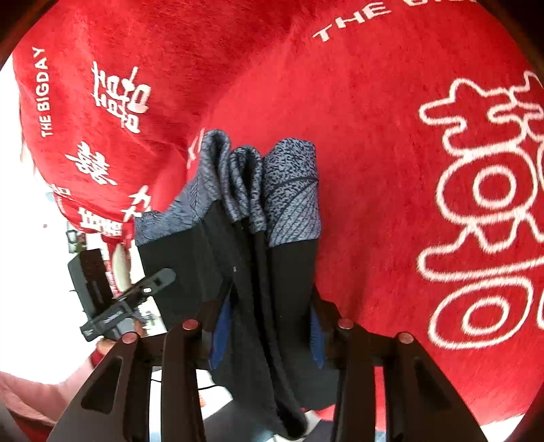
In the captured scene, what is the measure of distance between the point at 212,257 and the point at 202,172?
1.89 inches

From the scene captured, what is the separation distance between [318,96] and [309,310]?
16.6 cm

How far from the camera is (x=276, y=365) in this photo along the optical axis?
94 mm

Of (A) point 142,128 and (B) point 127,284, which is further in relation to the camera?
(B) point 127,284

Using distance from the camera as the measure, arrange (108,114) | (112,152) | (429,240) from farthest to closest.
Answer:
(112,152), (108,114), (429,240)

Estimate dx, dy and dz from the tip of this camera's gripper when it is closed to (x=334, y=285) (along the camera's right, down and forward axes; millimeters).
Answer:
(46, 2, 11)

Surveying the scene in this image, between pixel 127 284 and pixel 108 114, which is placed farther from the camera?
pixel 127 284

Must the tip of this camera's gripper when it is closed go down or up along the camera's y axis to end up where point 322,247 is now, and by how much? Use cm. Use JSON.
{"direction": "up", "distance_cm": 2.5}

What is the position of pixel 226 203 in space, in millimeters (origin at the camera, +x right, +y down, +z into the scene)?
(-19, -13, 96)

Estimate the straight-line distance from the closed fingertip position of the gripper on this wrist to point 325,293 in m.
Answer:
0.04

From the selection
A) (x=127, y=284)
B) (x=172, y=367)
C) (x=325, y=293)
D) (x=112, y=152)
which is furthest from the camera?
(x=127, y=284)

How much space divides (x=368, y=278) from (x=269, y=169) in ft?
0.30

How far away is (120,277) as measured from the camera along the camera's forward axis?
48.65 inches

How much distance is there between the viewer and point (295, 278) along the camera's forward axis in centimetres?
9.5

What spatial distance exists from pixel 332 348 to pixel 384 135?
0.13 meters

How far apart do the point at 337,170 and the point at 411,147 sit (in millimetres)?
57

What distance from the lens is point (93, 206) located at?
71.6 centimetres

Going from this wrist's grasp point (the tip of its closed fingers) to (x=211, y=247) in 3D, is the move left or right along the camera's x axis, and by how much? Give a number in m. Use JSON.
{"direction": "left", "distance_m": 0.032}

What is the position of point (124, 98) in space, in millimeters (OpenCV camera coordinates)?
(-234, -217, 227)

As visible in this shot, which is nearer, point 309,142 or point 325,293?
point 309,142

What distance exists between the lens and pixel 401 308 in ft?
0.34

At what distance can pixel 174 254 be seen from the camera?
0.20m

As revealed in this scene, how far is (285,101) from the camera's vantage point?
177mm

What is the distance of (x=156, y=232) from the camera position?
20.9 cm

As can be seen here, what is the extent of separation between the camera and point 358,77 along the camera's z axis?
117 mm

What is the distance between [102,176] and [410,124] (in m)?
0.71

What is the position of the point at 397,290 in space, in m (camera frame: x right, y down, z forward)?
(0.080, 0.036, 0.107)
